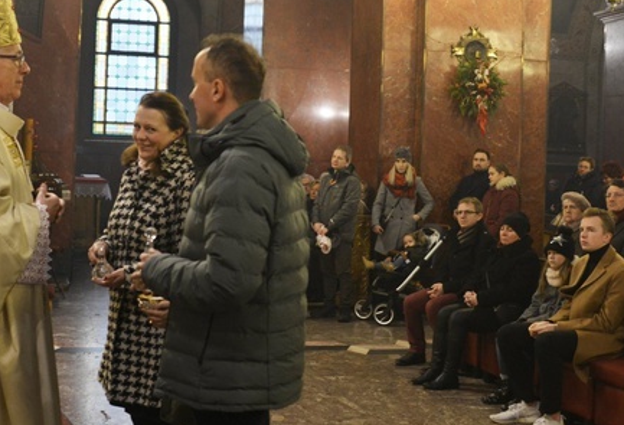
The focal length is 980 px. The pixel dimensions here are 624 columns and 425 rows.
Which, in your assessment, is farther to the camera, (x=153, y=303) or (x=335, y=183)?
(x=335, y=183)

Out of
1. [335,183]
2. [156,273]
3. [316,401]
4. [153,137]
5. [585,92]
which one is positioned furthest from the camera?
[585,92]

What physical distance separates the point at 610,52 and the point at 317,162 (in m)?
6.39

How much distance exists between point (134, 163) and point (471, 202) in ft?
13.6

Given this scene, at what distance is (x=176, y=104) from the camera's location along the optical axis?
374cm

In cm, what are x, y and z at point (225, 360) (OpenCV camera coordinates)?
(-24, 42, 277)

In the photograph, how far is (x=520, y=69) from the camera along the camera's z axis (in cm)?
1164

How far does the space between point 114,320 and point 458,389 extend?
4.03 meters

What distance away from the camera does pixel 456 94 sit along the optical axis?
1133 centimetres

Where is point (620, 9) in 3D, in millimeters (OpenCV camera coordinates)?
(5524, -3644, 17634)

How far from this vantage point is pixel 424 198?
1077cm

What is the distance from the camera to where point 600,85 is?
23.1m

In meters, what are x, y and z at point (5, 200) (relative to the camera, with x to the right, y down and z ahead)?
(-0.99, -0.04, 3.16)

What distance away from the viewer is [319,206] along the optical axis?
10.9 m

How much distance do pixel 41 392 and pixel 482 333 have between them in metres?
4.56

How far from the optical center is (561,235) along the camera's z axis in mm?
6632

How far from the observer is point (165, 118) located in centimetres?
368

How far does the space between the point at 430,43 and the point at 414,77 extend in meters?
0.43

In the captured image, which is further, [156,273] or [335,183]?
[335,183]

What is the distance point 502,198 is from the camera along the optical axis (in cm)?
1007

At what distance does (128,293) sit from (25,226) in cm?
58

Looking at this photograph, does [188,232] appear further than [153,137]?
No

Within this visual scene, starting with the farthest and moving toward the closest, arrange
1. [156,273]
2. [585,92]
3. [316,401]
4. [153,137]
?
[585,92] > [316,401] > [153,137] > [156,273]
